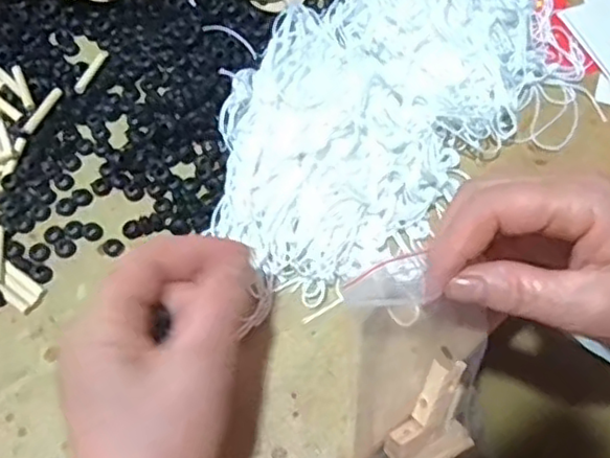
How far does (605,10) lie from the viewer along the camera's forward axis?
0.428 m

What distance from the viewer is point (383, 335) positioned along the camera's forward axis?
33.9cm

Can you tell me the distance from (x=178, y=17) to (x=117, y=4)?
0.124 feet

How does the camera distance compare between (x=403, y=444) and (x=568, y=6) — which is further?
(x=568, y=6)

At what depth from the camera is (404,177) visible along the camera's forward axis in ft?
1.179

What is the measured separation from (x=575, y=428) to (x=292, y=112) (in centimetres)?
25.8

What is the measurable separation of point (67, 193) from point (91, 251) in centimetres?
3.8

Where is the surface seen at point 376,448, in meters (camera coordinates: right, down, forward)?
(0.032, 0.100, 0.318)

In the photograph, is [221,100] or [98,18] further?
[98,18]

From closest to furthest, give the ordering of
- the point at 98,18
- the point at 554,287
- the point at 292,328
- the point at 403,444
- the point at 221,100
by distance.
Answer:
the point at 554,287 → the point at 403,444 → the point at 292,328 → the point at 221,100 → the point at 98,18

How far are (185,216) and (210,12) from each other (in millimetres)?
135

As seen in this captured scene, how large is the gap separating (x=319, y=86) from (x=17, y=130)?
6.69 inches

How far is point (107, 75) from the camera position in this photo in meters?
0.407

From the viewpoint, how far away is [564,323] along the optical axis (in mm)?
275

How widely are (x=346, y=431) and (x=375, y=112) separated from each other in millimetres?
159

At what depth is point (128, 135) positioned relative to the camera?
1.289 ft

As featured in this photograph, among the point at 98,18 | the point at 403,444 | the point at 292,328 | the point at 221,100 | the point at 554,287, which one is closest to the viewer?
the point at 554,287

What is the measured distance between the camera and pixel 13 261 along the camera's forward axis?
14.06 inches

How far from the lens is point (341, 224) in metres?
0.347

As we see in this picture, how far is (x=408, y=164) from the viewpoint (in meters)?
0.359

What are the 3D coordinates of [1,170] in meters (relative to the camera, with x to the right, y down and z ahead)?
(-0.163, -0.031, 0.377)

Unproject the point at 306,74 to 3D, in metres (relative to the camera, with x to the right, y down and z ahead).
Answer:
(0.001, -0.083, 0.372)

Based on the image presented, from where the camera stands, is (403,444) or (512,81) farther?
(512,81)
